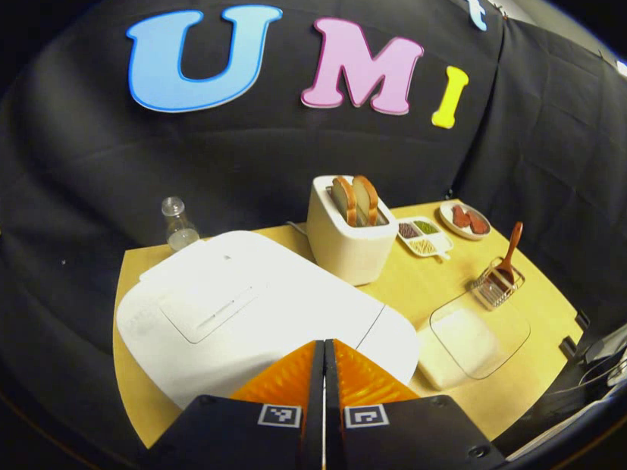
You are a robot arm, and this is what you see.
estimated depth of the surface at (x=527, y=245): 0.865 m
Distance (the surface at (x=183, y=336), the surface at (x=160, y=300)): 0.056 m
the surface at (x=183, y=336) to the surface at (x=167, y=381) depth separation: 0.041 m
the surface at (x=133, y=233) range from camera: 0.508 m
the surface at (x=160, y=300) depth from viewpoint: 0.208 m
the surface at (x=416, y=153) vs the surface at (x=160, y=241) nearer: the surface at (x=160, y=241)
